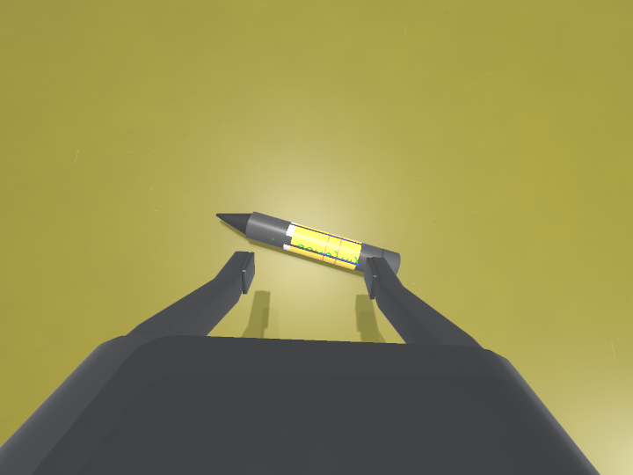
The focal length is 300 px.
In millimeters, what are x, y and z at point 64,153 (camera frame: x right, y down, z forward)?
(-178, -59, 211)

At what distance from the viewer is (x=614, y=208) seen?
0.679ft

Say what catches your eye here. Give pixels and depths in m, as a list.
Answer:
- marker (308, 240): 0.180 m

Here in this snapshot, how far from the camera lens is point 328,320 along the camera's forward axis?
0.614ft

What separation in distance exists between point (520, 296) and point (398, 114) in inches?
5.91

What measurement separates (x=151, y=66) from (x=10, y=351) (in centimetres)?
21.4

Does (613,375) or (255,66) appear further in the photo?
(255,66)

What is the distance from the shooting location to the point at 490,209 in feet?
0.674

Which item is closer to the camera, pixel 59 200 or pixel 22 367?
pixel 22 367

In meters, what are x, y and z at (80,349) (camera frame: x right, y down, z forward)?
(-0.143, 0.068, 0.181)

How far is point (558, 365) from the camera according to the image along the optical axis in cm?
18.3

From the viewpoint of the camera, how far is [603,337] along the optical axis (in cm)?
18.7

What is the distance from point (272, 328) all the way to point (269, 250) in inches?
1.96

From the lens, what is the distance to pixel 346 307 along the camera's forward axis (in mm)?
189

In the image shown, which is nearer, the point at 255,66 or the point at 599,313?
the point at 599,313

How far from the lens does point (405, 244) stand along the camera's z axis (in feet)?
0.653

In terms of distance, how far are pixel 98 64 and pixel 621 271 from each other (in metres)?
0.400

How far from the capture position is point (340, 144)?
0.216 meters
